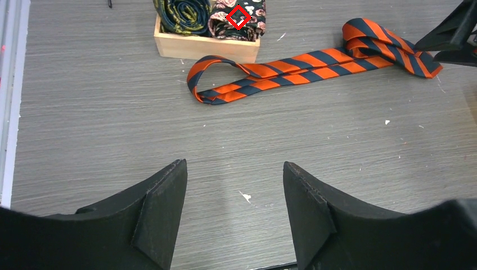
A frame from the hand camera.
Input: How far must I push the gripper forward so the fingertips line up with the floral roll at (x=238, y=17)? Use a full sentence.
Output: Along the gripper's pointing direction, the floral roll at (x=238, y=17) lies ahead of the fingertips by 0.273 metres.
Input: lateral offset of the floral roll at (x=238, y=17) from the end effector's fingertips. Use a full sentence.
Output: The lateral offset of the floral roll at (x=238, y=17) from the gripper fingertips is 0.003 metres right.
